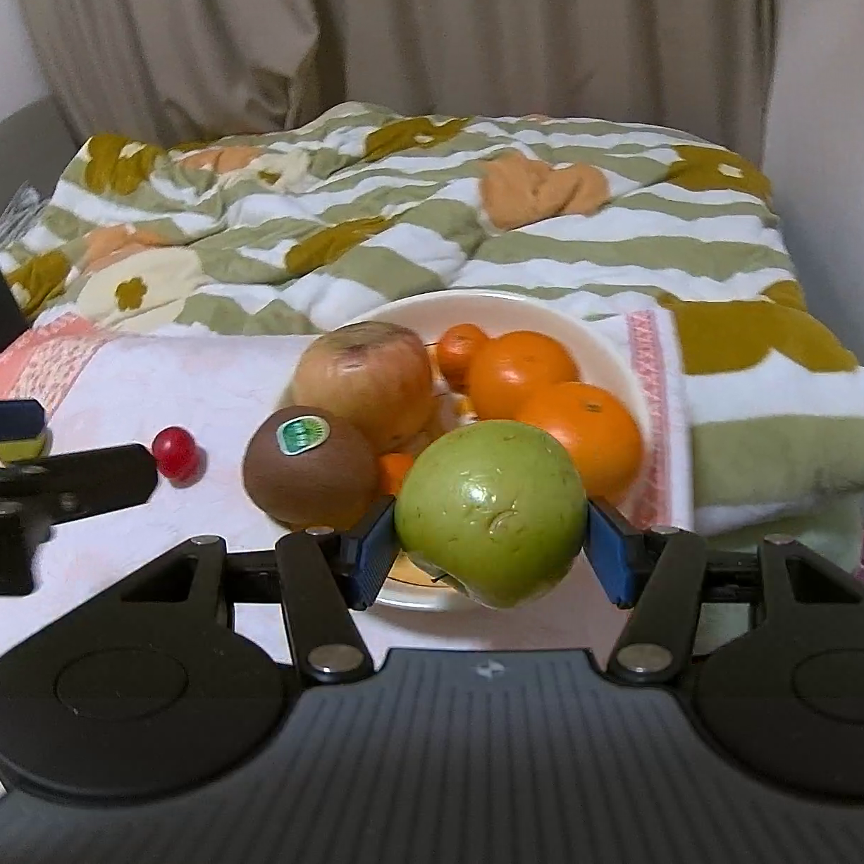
A gripper closing on the green fruit seen at (490, 509) needs an opening of about 5cm.
Of the two, the red cherry tomato seen at (173, 448) and the green fruit seen at (490, 509), the one nearest the camera is the green fruit.
Measured point to point, the green fruit seen at (490, 509) and the red cherry tomato seen at (173, 448) are 24cm apart.
